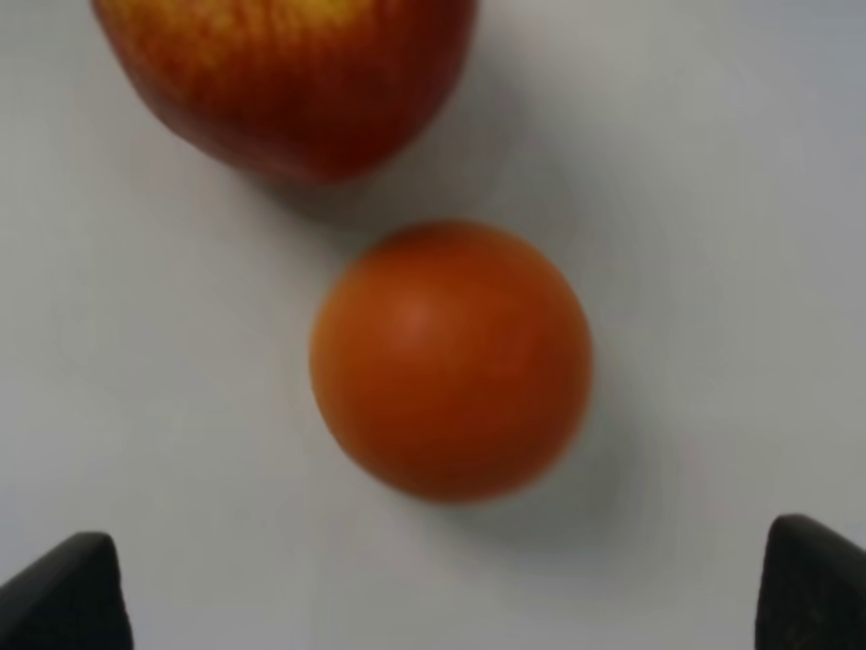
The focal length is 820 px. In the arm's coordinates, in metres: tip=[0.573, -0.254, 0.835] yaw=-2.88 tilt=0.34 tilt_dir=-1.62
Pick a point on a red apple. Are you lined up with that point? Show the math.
Red apple: at (290, 88)
Going straight down, the gripper lands at: (407, 442)
Gap right in the picture ~ -0.024 m
Gap up in the picture ~ 0.072 m
Picture right, in the arm's axes = (cos(yaw), sin(yaw)) = (cos(-2.88), sin(-2.88)) = (-0.966, -0.259)
Picture up, in the arm's axes = (-sin(yaw), cos(yaw)) = (0.259, -0.966)
Move = gap right * picture right + gap up * picture up = -0.024 * (-0.966, -0.259) + 0.072 * (0.259, -0.966) = (0.042, -0.063) m
Target = tip + move = (0.573, -0.254) + (0.042, -0.063) = (0.615, -0.317) m
Distance to move = sqrt(0.042**2 + (-0.063)**2) = 0.076 m
Lined up (within 0.02 m)? 0.076 >= 0.02, so no
